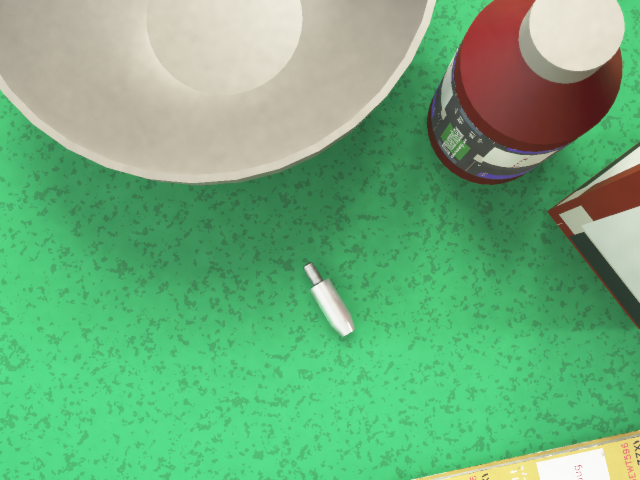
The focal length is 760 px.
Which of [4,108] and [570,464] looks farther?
[4,108]

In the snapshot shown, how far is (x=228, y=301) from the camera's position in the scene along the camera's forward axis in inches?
14.05

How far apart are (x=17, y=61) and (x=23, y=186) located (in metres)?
0.074

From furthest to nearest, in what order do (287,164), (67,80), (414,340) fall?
(414,340) > (67,80) > (287,164)

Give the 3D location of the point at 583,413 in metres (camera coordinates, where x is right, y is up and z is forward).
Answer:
(0.122, -0.081, 0.352)

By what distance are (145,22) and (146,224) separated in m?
0.098

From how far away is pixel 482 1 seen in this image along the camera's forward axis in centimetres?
37.0

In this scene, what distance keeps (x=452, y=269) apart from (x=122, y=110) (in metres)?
0.170

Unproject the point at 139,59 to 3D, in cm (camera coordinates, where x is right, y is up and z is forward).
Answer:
(-8.6, 8.6, 36.1)

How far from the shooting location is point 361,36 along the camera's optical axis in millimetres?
346

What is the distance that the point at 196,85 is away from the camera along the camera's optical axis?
36.3cm

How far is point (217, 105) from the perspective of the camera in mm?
360

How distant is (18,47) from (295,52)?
0.407 feet

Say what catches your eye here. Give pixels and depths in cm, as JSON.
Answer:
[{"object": "bottle", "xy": [525, 85], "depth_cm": 25.7}]

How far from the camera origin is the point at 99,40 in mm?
354

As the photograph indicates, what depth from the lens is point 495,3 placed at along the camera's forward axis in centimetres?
27.6

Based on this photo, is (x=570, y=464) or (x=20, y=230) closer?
(x=570, y=464)

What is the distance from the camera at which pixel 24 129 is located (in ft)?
1.197
